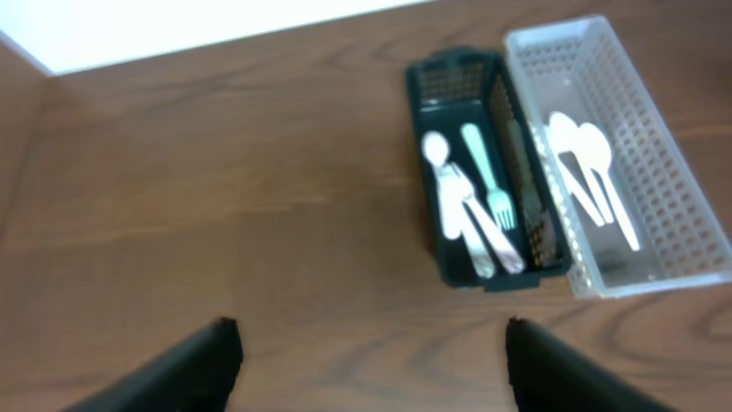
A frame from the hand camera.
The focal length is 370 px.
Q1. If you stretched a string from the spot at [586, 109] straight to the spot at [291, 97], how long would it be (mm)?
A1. 433 millimeters

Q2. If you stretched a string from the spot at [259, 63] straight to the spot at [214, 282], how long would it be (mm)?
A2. 371 millimeters

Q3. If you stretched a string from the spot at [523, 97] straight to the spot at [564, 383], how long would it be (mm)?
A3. 428 millimeters

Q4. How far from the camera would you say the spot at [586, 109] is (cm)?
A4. 51.0 centimeters

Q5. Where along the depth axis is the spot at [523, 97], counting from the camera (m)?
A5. 0.435 meters

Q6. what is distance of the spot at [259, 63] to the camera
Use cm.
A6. 62.8 centimeters

